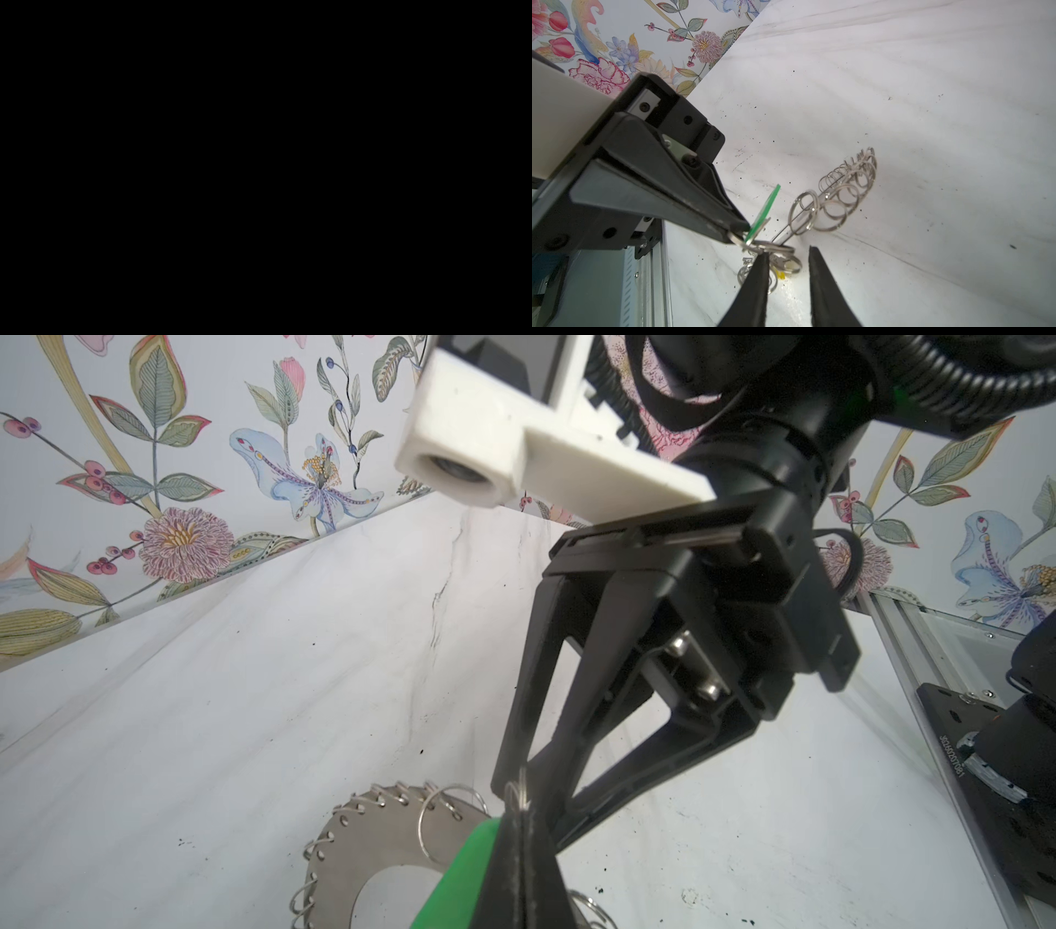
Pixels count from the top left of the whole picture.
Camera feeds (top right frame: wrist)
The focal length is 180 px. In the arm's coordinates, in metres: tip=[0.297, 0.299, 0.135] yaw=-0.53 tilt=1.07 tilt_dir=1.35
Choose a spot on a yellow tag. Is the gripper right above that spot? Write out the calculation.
Yellow tag: pixel (780, 275)
Where the gripper would land: (842, 262)
Gap right in the image ≈ -0.075 m
Gap up in the image ≈ -0.011 m
Image right, in the arm's axes = (cos(yaw), sin(yaw)) = (cos(-0.53), sin(-0.53)) = (0.863, -0.506)
Image up, in the arm's axes = (-sin(yaw), cos(yaw)) = (0.506, 0.863)
Move = gap right * image right + gap up * image up = -0.075 * (0.863, -0.506) + (-0.011) * (0.506, 0.863) = (-0.070, 0.028) m
Target = tip + move = (0.297, 0.299) + (-0.070, 0.028) = (0.227, 0.327) m
Length of the move = sqrt((-0.070)^2 + 0.028^2) = 0.075 m
Lined up (within 0.02 m)? 0.075 >= 0.02, so no
